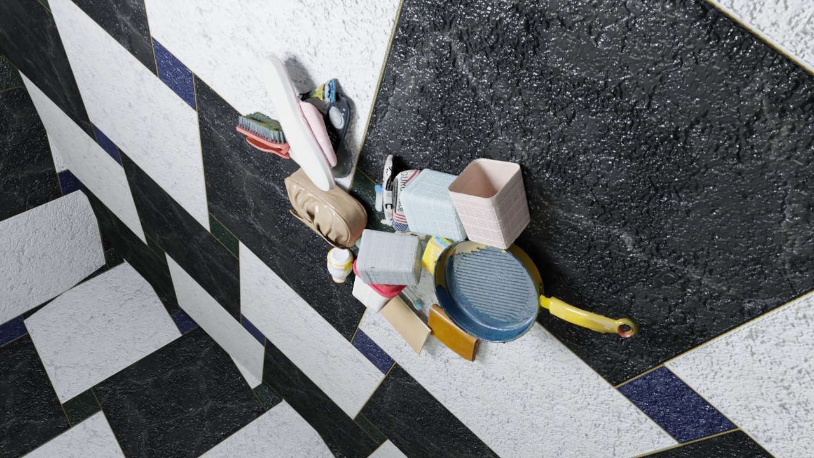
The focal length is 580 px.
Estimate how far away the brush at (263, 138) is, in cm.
127.3
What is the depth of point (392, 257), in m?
1.111
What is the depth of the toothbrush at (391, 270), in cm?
134.7
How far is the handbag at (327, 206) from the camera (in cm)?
128.2
